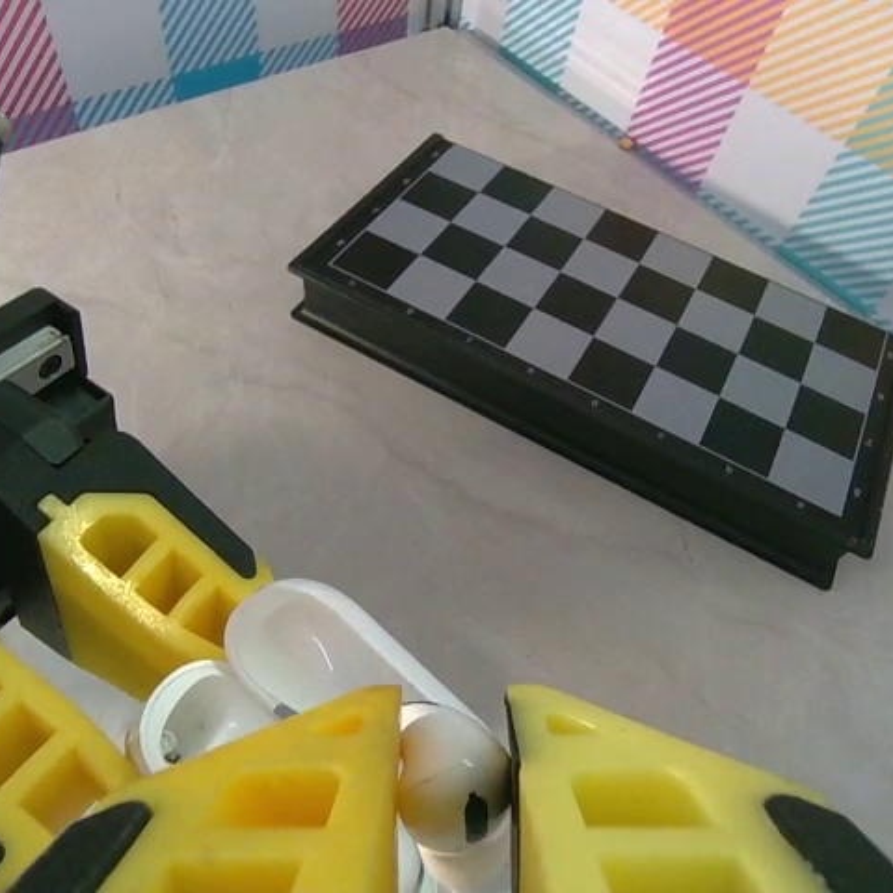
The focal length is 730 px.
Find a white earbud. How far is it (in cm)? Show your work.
Location: (454, 780)
Edge pixels: (451, 853), (458, 712)
Size in the image = √((458 − 451)² + (853 − 712)²) = 141 px
Actual size ≈ 1.7 cm
Depth = focal length × actual size ÷ size in the image = 730 × 1.7 ÷ 141 = 8.8 cm
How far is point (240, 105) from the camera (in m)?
0.596
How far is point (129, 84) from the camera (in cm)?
61.2
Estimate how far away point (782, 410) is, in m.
0.415
